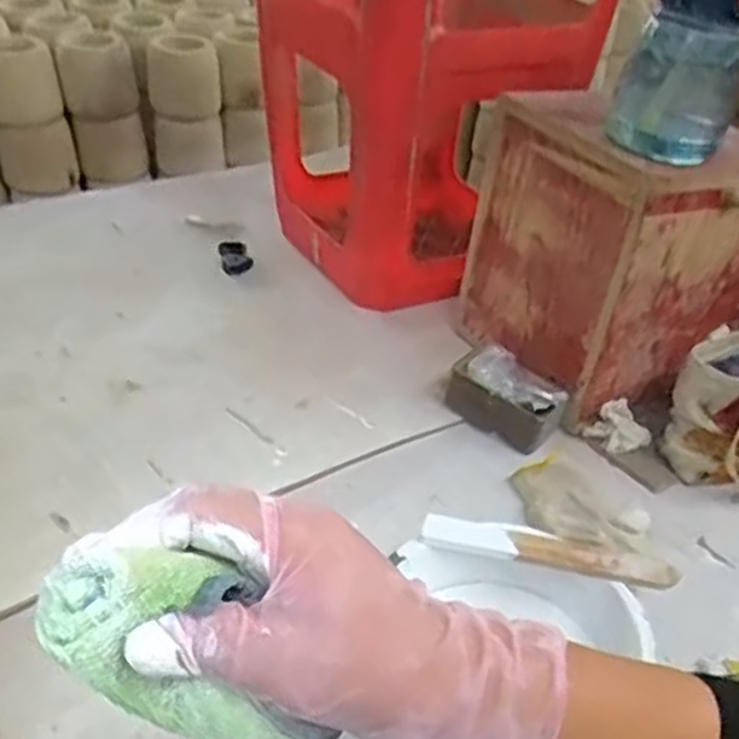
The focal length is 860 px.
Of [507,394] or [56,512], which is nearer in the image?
[56,512]

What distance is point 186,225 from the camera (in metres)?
1.34

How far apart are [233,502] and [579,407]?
742 millimetres

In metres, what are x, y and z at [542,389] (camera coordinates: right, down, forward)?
(0.194, 0.023, 0.953)

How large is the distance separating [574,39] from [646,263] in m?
0.31

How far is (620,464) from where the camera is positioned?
95.1cm

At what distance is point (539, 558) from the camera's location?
0.68 metres

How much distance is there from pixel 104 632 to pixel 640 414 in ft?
2.78

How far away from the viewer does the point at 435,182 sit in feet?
4.42

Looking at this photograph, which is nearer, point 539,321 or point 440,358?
point 539,321

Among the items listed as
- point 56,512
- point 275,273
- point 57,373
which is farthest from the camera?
point 275,273

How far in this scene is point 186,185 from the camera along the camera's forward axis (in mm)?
1408

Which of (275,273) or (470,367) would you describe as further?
(275,273)

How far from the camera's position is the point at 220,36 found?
1.86 m

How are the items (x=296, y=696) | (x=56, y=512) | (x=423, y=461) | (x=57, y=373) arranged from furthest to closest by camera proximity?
1. (x=57, y=373)
2. (x=423, y=461)
3. (x=56, y=512)
4. (x=296, y=696)

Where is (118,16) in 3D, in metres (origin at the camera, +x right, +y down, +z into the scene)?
(-0.518, -0.730, 1.923)

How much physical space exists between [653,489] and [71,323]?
0.72 metres

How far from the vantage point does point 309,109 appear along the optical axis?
1851 mm

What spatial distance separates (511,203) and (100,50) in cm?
109.1

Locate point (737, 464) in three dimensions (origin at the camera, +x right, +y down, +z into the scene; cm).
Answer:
(40.2, 10.3, 90.8)

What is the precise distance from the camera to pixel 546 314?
983 millimetres

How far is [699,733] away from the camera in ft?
0.96

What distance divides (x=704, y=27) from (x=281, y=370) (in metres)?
0.57
